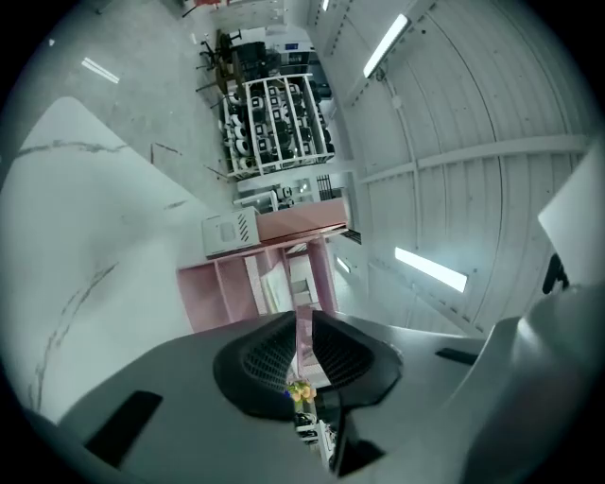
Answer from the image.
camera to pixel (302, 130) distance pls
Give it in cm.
241.7 centimetres
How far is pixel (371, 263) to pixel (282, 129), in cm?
360.9 centimetres
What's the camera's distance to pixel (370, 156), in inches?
104.3 inches
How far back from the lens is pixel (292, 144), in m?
2.511 metres
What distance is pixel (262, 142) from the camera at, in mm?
2355 millimetres
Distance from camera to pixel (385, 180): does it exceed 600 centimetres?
No
